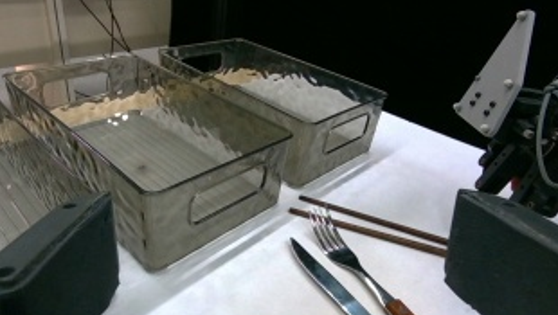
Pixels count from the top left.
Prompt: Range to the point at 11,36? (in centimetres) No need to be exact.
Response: About 134 centimetres

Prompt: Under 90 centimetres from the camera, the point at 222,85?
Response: Yes

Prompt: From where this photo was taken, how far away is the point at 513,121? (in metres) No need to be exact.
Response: About 0.32 metres

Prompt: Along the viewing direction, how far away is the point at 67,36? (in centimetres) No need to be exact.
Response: About 148 centimetres

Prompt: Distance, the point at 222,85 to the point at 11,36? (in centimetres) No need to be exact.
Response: About 131 centimetres

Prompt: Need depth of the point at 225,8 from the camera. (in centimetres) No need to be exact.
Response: About 139 centimetres

